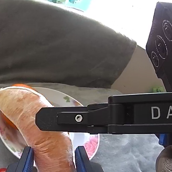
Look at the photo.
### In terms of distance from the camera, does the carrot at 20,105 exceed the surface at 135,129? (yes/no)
Yes.

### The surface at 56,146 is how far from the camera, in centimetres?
Roughly 10.6 cm from the viewpoint.

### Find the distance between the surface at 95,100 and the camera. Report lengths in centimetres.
41.8 cm or so.

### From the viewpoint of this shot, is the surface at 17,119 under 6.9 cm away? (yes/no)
No.

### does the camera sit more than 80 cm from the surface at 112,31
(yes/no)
No.

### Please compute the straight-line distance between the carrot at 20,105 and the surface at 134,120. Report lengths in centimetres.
Looks like 9.3 cm.

